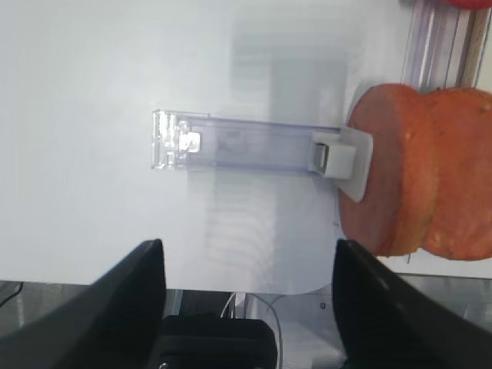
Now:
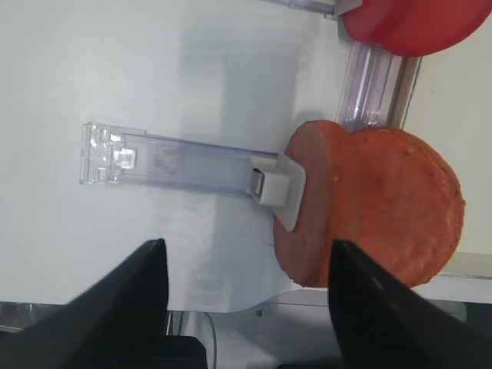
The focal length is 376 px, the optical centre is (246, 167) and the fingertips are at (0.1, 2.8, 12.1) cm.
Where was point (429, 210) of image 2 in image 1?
out of view
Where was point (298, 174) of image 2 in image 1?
[364, 142]
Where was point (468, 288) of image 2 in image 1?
out of view
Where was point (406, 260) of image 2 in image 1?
[486, 225]
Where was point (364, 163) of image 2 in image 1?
[435, 126]
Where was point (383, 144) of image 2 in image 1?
[454, 105]
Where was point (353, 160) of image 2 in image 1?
[425, 116]
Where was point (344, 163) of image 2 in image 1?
[415, 120]
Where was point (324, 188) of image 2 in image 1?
[395, 148]
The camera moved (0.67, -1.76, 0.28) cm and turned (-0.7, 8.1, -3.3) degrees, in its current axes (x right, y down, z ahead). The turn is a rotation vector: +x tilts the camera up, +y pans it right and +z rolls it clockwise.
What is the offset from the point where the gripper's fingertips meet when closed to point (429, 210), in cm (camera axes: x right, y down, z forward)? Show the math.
In image 1: out of view, so can't triangulate
Depth by eye ≈ 20.7 cm
Right of the camera = (x − centre x) × depth / focal length = (429 − 246) × 20.7 / 376 = 10.1 cm
Down from the camera = (y − centre y) × depth / focal length = (210 − 167) × 20.7 / 376 = 2.4 cm
From the fingertips = (right, down, depth) − fingertips = (10.1, 2.4, 20.7) − (0.1, 2.8, 12.1) = (10.0, -0.4, 8.6) cm
Between the fingers? no
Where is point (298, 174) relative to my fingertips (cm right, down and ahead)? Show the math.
In image 1: (364, 142)
Lens distortion: small
Without the rotation = (364, 142) rotated by (0.7, -8.1, 3.3) degrees = (309, 143)
Shift in y = 143 − 174 = -31 px
Pixels from centre = 143 − 167 = -24 px
Depth = (focal length × move down − pixels from centre × move ahead) / shift = (376 × (-1.76) − (-24) × 0.28) / (-31) = (-661.76 − (-6.72)) / (-31) = -655.04 / (-31) = 21.1 cm
Right of the camera = (x − centre x) × depth / focal length = (298 − 246) × 21.1 / 376 = 2.9 cm
Down from the camera = (y − centre y) × depth / focal length = (174 − 167) × 21.1 / 376 = 0.4 cm
From the fingertips = (right, down, depth) − fingertips = (2.9, 0.4, 21.1) − (0.1, 2.8, 12.1) = (2.8, -2.4, 9.0) cm
Between the fingers? no
